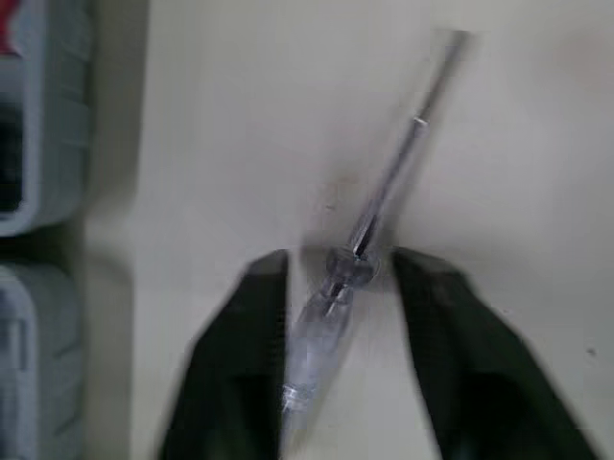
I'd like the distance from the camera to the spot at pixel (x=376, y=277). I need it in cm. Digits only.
10.0

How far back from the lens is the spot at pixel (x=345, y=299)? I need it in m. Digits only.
0.101

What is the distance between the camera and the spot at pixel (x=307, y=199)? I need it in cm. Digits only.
10.1

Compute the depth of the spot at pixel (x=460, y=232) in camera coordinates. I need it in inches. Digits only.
3.7

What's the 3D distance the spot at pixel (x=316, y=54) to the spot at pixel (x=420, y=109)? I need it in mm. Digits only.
30

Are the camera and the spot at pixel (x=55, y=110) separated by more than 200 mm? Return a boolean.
false

